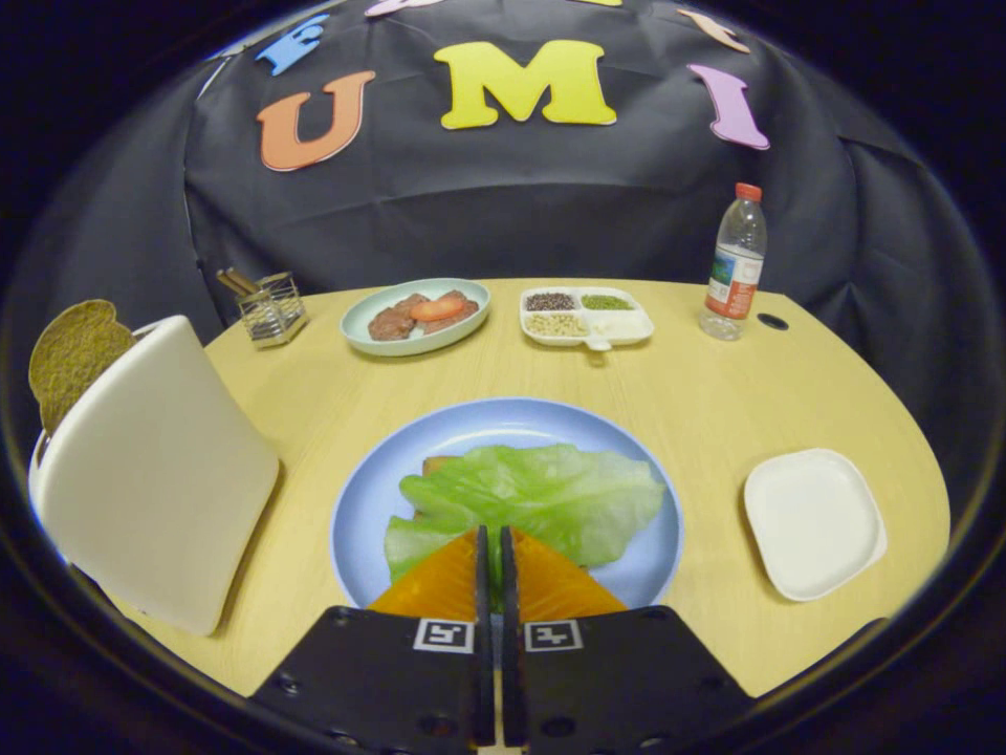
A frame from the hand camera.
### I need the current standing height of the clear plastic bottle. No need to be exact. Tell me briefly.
I'd say 23 cm.

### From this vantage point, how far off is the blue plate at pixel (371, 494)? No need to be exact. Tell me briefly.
Roughly 20 cm.

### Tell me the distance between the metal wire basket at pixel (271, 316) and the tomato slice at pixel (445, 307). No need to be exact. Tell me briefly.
Roughly 26 cm.

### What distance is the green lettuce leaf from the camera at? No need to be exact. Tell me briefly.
Its depth is about 15 cm.

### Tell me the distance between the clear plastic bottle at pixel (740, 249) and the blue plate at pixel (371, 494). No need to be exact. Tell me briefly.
My estimate is 46 cm.

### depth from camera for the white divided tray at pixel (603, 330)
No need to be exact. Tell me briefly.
I'd estimate 38 cm.

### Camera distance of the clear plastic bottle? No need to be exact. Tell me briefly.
About 29 cm from the camera.

